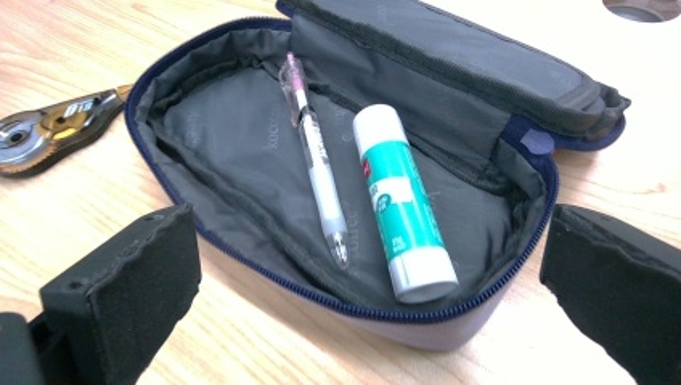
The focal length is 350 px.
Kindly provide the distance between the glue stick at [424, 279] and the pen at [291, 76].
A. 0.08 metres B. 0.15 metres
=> B
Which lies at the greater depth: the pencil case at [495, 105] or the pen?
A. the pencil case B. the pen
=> B
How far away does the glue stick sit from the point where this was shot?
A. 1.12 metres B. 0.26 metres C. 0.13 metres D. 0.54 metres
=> C
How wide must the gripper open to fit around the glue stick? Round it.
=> 0.02 metres.
